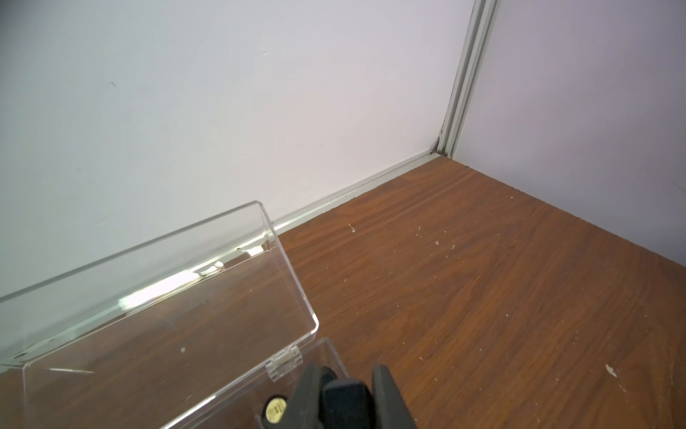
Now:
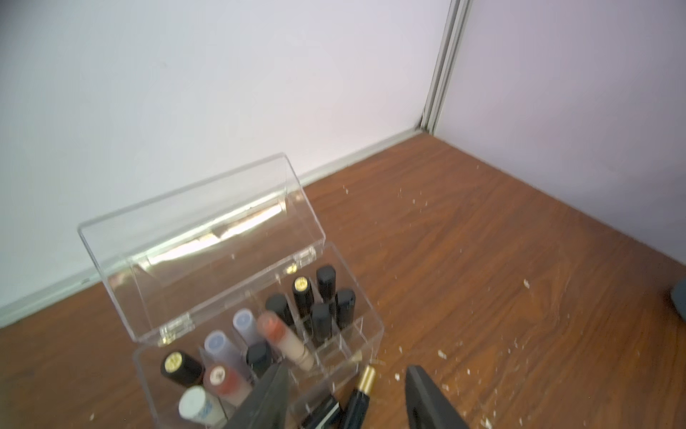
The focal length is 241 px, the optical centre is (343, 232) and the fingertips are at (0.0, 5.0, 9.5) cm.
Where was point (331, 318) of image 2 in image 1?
out of view
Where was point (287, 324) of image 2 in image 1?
out of view
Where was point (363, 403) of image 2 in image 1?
out of view
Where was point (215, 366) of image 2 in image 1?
out of view
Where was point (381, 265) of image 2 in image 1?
[399, 337]
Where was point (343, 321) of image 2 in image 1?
out of view
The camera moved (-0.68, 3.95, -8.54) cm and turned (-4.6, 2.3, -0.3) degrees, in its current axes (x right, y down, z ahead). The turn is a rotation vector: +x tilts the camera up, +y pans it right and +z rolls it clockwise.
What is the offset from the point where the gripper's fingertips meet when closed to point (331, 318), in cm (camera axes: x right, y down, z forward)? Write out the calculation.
Match in image 1: out of view, so can't triangulate
Depth ≈ 22.9 cm
Right of the camera ≈ -1.2 cm
Down from the camera ≈ 7.6 cm
Offset = (right, down, depth) - fingertips = (-1.2, 7.6, 22.9) - (0.0, 5.0, 9.5) = (-1.2, 2.6, 13.4) cm
Between the fingers? no
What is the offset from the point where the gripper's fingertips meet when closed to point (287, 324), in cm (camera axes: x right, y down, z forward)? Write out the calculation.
Match in image 1: out of view, so can't triangulate
Depth ≈ 23.2 cm
Right of the camera ≈ -5.4 cm
Down from the camera ≈ 8.2 cm
Offset = (right, down, depth) - fingertips = (-5.4, 8.2, 23.2) - (0.0, 5.0, 9.5) = (-5.4, 3.2, 13.7) cm
Between the fingers? no
